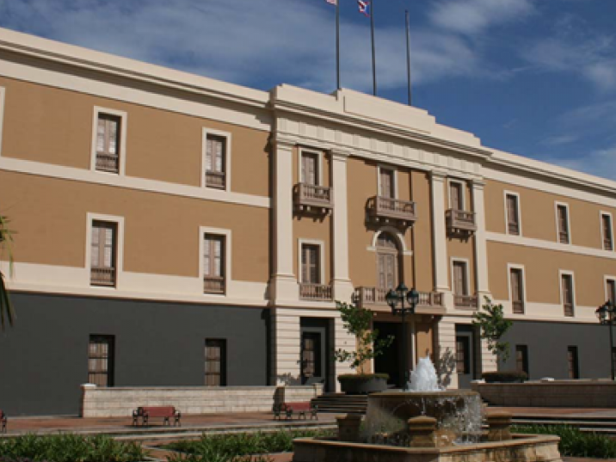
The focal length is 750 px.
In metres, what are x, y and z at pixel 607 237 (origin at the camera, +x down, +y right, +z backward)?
(0.35, 17.62, -43.72)

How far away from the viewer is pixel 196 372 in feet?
88.5

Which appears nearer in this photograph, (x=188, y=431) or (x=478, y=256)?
(x=188, y=431)

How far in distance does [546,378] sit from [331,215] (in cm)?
1439

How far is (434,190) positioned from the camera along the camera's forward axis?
34820 mm

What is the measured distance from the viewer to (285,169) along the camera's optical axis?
1186 inches

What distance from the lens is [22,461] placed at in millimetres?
12242

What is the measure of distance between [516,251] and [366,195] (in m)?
10.2

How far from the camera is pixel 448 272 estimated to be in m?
34.6

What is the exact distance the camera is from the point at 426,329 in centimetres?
3328

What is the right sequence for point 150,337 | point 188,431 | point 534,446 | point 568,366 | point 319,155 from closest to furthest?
point 534,446 < point 188,431 < point 150,337 < point 319,155 < point 568,366

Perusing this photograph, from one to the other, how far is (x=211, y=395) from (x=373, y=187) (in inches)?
486

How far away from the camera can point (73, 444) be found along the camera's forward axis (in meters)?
13.1

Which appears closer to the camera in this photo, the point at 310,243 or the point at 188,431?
the point at 188,431

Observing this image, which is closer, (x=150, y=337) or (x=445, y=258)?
(x=150, y=337)

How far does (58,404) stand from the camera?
23824mm

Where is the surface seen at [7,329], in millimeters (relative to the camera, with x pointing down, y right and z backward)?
(3070, -9410, -23328)

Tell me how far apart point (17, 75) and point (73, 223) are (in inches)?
203

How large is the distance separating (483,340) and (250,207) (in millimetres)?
13273

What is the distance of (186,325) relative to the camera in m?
26.9

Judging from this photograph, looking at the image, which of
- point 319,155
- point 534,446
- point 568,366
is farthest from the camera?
point 568,366

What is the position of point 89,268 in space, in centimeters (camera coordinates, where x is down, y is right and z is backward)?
(127, -732, -2504)

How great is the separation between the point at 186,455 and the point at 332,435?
466 centimetres
